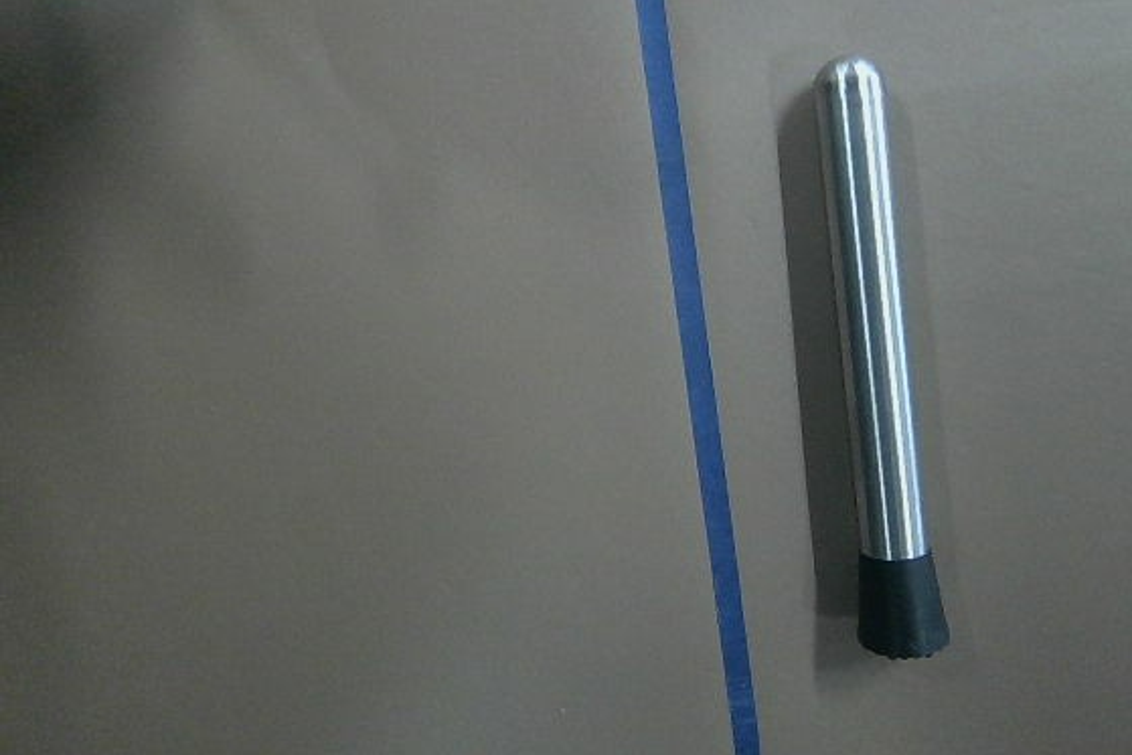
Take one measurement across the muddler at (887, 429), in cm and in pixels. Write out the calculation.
True size ~ 20.9 cm
Opposite edges: (860, 60), (905, 659)
Size in the image = sqrt((905 - 860)**2 + (659 - 60)**2) = 601 px
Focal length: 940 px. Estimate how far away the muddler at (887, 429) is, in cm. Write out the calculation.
Depth = focal length * true size / size in the image = 940 * 20.9 / 601 = 32.7 cm
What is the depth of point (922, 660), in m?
0.355
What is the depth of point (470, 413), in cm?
34.0
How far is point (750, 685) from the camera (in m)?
0.355
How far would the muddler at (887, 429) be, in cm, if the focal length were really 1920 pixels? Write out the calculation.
Depth = focal length * true size / size in the image = 1920 * 20.9 / 601 = 66.8 cm
